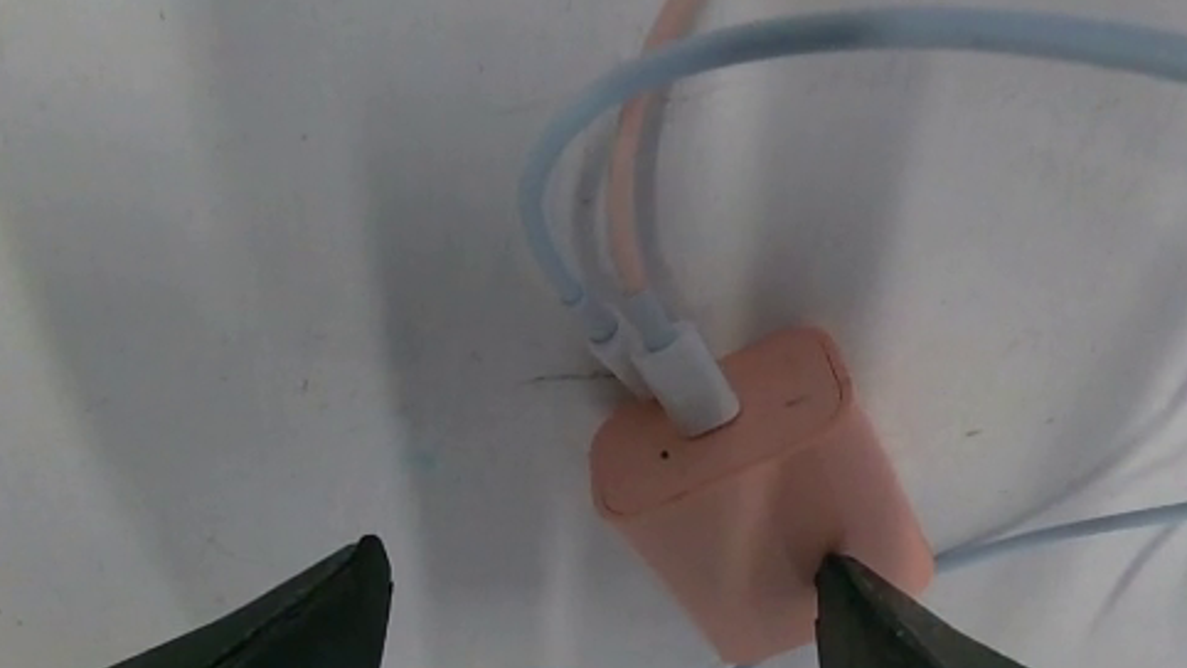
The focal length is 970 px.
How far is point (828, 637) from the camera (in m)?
0.139
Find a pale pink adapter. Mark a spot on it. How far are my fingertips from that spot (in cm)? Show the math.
Where the fingertips would meet: at (600, 569), depth ~ 14.9 cm
Pale pink adapter: at (732, 511), depth ~ 14.0 cm
Forward = object depth - fingertip depth = 14.0 - 14.9 = -0.9 cm
Right of the fingertips ~ 1.9 cm
Down from the fingertips ~ -0.9 cm
Total distance = sqrt(forward**2 + right**2 + down**2) = sqrt((-0.9)**2 + 1.9**2 + (-0.9)**2) = 2.3 cm
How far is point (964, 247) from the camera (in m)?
0.146
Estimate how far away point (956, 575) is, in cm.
19.5
